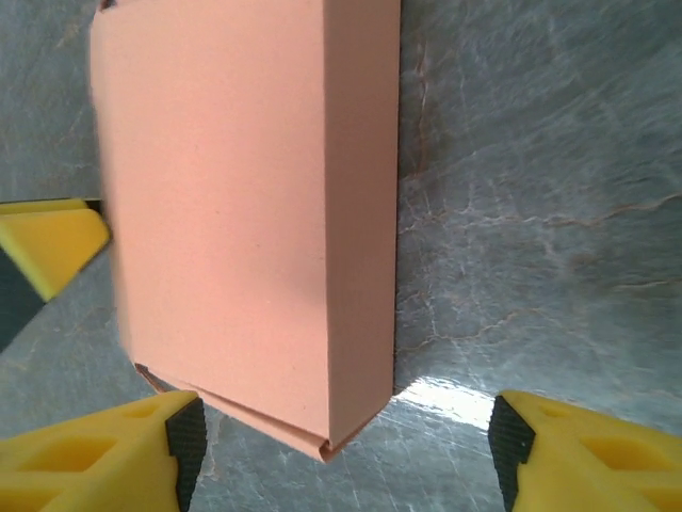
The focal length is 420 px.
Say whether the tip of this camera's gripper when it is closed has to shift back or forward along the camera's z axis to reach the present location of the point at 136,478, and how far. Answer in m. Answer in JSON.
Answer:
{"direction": "back", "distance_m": 0.029}

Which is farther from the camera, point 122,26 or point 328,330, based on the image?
point 122,26

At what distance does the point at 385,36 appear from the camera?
0.422ft

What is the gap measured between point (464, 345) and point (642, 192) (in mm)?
68

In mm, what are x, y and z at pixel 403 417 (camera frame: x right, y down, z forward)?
(22, 63, 158)

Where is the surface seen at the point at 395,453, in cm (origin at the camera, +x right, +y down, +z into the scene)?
(2.0, 7.8, 16.2)

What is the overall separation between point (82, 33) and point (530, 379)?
30.7cm

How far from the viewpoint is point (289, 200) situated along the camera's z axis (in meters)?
0.12

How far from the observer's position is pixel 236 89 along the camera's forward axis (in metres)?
0.12

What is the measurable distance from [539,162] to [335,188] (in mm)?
59

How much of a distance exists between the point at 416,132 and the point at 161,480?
11.8 centimetres

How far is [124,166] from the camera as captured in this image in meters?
0.17

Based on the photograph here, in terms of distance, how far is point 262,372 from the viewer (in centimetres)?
13.5

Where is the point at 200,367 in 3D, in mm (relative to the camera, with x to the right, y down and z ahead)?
(-53, 42, 152)

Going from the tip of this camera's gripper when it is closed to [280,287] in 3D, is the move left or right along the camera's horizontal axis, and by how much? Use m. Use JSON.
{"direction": "left", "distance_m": 0.020}

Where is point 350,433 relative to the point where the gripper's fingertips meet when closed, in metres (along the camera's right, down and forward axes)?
(0.001, 0.023, 0.040)

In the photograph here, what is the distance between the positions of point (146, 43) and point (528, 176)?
0.446ft

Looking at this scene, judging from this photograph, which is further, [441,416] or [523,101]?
[441,416]

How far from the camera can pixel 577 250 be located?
0.12m

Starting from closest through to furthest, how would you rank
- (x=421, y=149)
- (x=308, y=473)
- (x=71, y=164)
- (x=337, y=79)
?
(x=337, y=79)
(x=421, y=149)
(x=308, y=473)
(x=71, y=164)

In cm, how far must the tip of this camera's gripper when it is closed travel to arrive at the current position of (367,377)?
4.7

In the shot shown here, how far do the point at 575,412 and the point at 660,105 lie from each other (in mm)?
78

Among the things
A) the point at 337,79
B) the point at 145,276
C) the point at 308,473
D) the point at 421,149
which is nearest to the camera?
the point at 337,79

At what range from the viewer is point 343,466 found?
178 millimetres

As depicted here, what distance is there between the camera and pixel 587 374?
0.12 meters

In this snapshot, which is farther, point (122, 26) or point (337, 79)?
point (122, 26)

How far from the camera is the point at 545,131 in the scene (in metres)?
0.12
